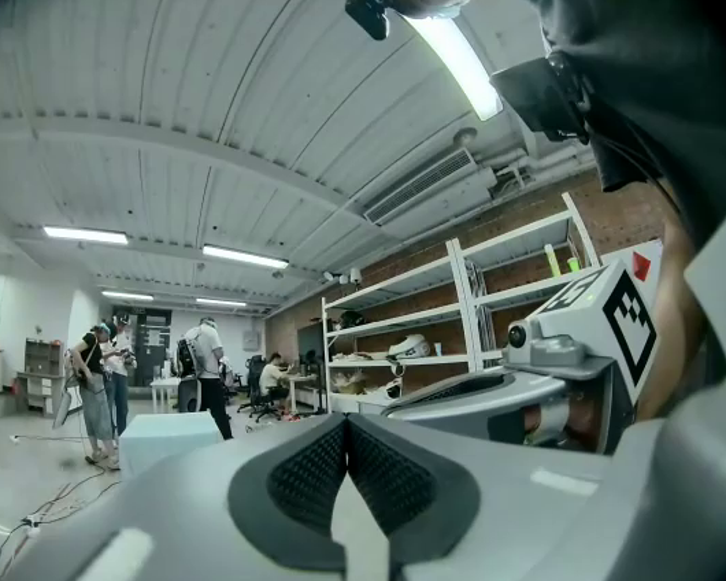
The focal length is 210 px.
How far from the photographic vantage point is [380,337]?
9.995 feet

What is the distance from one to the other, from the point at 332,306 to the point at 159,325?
522.1 centimetres

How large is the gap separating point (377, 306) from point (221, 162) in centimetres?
264.2

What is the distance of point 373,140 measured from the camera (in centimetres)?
173.2

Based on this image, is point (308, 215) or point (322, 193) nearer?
point (322, 193)

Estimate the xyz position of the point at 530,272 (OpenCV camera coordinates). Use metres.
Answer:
(1.682, -0.218, 1.810)

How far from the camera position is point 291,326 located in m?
5.12

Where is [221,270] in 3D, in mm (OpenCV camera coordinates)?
(-2910, -469, 3737)

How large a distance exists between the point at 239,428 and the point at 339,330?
93.15 inches

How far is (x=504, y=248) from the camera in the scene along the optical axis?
169.6 centimetres

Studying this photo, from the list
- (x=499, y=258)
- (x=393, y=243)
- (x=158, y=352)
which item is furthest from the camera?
(x=158, y=352)

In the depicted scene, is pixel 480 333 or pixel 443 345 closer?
pixel 480 333

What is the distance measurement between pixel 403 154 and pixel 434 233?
1.15m

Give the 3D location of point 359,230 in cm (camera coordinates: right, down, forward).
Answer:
(-4.5, -91.1, 313.0)

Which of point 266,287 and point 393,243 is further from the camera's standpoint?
point 266,287

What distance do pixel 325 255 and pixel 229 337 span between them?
3.65 metres

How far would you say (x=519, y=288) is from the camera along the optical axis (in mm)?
1413

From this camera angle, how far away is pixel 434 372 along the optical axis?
7.751 ft

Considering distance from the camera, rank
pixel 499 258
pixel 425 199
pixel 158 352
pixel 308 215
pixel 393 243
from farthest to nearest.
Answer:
1. pixel 158 352
2. pixel 393 243
3. pixel 308 215
4. pixel 425 199
5. pixel 499 258

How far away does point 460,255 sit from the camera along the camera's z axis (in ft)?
5.70

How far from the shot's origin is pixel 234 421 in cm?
287.9

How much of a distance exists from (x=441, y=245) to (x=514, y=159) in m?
1.29

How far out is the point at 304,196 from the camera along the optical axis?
2.06 meters
